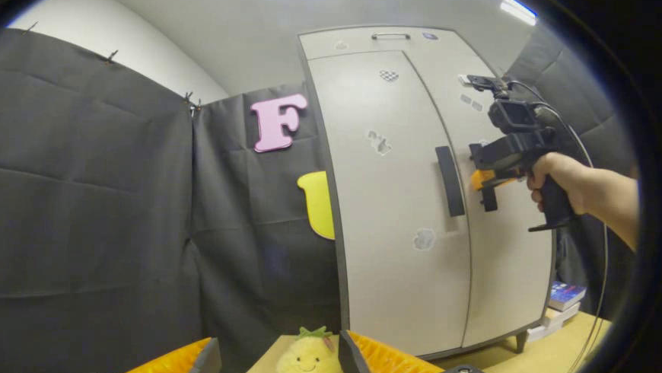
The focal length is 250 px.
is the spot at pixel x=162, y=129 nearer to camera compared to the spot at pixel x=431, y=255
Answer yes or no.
No.
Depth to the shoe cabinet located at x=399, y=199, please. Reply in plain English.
It's about 49.3 cm away.
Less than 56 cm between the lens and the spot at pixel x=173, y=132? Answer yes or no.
No.
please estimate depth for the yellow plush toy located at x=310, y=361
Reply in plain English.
About 48.5 cm from the camera.
